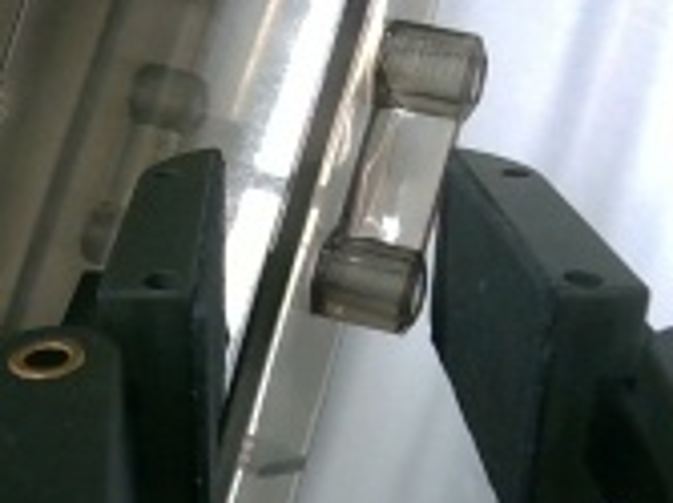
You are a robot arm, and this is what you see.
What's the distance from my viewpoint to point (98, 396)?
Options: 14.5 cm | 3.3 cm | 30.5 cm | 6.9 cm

6.9 cm

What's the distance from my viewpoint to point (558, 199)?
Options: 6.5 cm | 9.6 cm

9.6 cm

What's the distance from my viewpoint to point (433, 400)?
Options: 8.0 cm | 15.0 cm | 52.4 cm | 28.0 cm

15.0 cm

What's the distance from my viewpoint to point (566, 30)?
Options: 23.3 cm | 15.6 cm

15.6 cm

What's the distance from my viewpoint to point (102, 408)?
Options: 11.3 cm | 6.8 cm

6.8 cm

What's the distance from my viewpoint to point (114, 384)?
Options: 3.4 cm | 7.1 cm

7.1 cm

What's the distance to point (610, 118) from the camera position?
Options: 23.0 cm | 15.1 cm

15.1 cm

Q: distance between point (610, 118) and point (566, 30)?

1.8 cm

